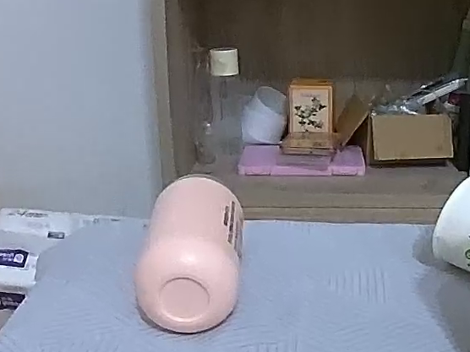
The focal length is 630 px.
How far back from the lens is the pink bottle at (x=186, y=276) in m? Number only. 0.330
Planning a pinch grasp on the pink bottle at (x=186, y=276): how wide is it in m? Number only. 0.054
